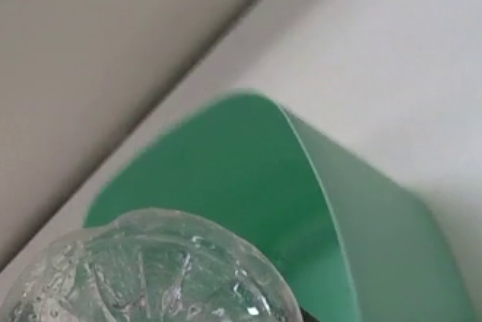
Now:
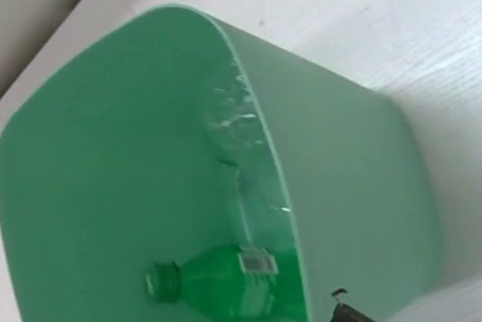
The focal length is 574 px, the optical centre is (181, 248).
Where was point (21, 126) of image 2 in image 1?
[104, 194]
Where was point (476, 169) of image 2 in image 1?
out of view
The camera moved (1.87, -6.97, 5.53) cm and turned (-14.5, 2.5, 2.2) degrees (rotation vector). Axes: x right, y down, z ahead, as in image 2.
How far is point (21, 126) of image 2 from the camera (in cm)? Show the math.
Match in image 1: (104, 194)
Lens distortion: small
Without the rotation = (104, 194) rotated by (14.5, -2.5, -2.2) degrees = (68, 43)
Shift in y = 43 - 126 = -83 px
Pixels from centre = 43 - 248 = -205 px
Depth = (focal length * move down - pixels from centre * move ahead) / shift = (574 * (-6.97) - (-205) * 5.53) / (-83) = (-4000.78 - (-1133.65)) / (-83) = -2867.13 / (-83) = 34.5 cm
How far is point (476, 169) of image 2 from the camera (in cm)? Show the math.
Match in image 1: out of view, so can't triangulate
Depth ≈ 42.3 cm
